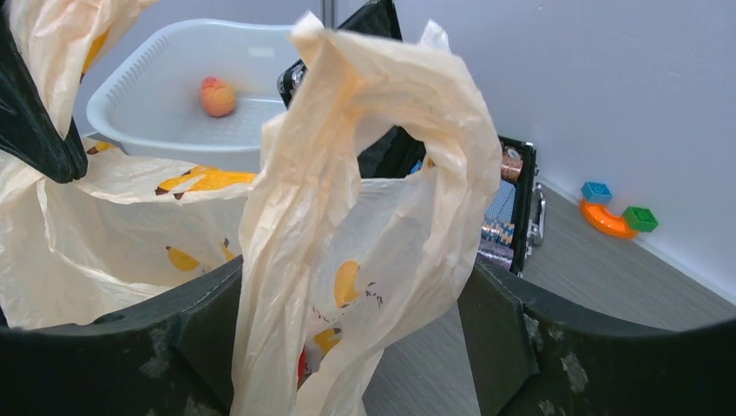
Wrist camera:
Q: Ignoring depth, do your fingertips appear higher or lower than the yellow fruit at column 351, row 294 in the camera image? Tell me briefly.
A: In the camera image, the fingertips appear higher than the yellow fruit at column 351, row 294.
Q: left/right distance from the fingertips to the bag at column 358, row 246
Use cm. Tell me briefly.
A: Should be 0.1 centimetres left.
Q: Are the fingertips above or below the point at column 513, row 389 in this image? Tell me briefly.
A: In the image, the fingertips are above the point at column 513, row 389.
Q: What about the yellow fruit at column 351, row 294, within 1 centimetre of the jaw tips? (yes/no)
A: no
